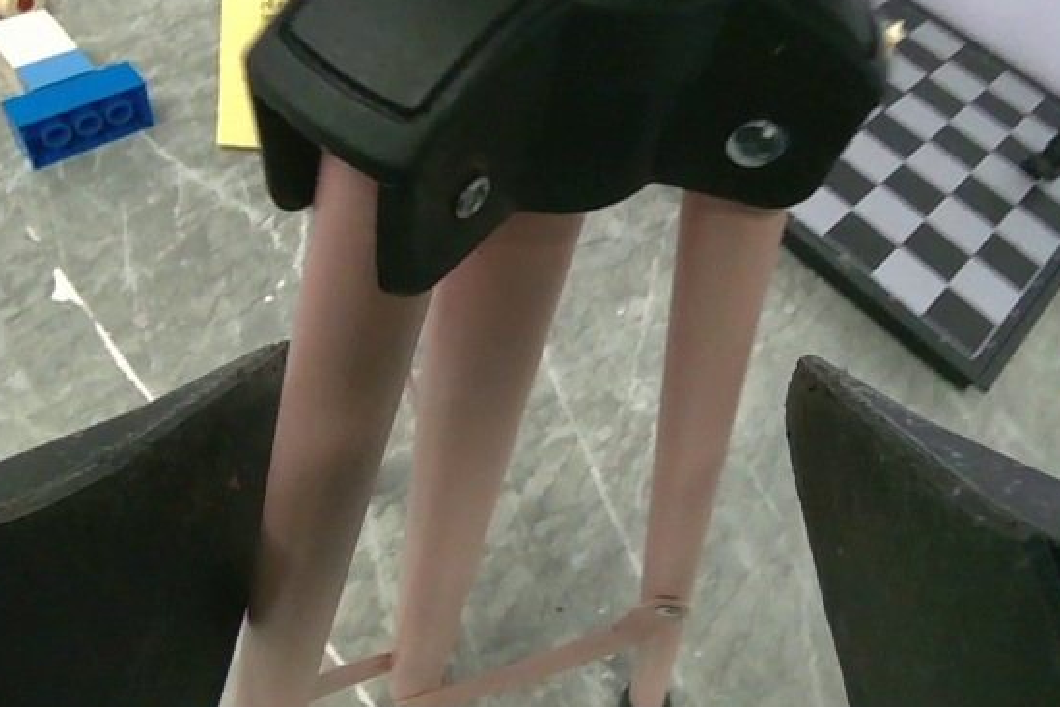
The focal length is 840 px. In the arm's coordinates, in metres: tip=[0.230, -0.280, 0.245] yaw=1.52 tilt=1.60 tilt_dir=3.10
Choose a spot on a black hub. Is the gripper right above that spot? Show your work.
Black hub: pixel (572, 14)
Where the gripper would land: (423, 697)
Gap right in the image ≈ -0.014 m (as if seen from straight overhead; perspective puts the point's pixel right of the landing spot)
Gap up in the image ≈ -0.026 m (as if seen from straight overhead; perspective puts the point's pixel above the landing spot)
Image right, in the arm's axes = (cos(yaw), sin(yaw)) = (cos(1.52), sin(1.52)) = (0.051, 0.999)
Image up, in the arm's axes = (-sin(yaw), cos(yaw)) = (-0.999, 0.051)
Move = gap right · image right + gap up · image up = -0.014 · (0.051, 0.999) + (-0.026) · (-0.999, 0.051) = (0.025, -0.015) m
New position = tip + move = (0.230, -0.280) + (0.025, -0.015) = (0.255, -0.295) m
Distance to move = √(0.025² + (-0.015)²) = 0.029 m
Lined up (within 0.02 m)? 0.029 ≥ 0.02, so no
